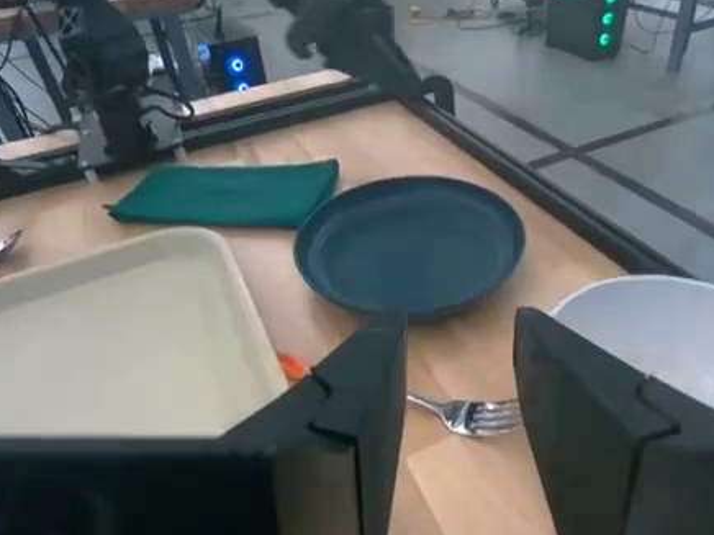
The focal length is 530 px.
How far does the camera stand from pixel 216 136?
0.746 metres

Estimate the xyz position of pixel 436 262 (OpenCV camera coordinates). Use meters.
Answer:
(0.072, -0.004, 0.473)

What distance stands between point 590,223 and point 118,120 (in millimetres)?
571

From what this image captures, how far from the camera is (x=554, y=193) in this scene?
1.697 feet

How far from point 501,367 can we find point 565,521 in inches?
12.03

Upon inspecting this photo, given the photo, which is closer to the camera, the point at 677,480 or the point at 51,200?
the point at 677,480

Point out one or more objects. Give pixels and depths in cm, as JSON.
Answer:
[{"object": "bowl", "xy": [704, 357], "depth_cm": 30.7}]

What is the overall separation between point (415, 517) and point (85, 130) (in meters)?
0.632

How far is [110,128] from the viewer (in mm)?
688

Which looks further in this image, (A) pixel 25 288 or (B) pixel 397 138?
(B) pixel 397 138

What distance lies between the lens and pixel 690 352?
313mm

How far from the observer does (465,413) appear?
0.344 m

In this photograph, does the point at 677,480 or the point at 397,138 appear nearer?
the point at 677,480

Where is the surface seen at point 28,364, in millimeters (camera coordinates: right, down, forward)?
(-256, 76, 442)

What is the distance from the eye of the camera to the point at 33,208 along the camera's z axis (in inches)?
25.88

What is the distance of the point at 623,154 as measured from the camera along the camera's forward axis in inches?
93.65

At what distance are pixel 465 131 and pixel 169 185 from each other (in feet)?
1.194

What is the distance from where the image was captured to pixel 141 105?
2.309 feet
